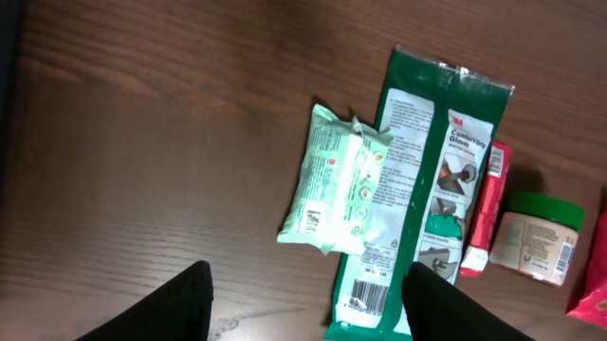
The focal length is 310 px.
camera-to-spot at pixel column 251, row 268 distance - 29.4 centimetres
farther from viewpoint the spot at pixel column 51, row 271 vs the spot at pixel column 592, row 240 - the spot at pixel column 592, row 240
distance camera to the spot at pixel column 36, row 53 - 24.7 centimetres
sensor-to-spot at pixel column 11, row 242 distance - 24.8 centimetres
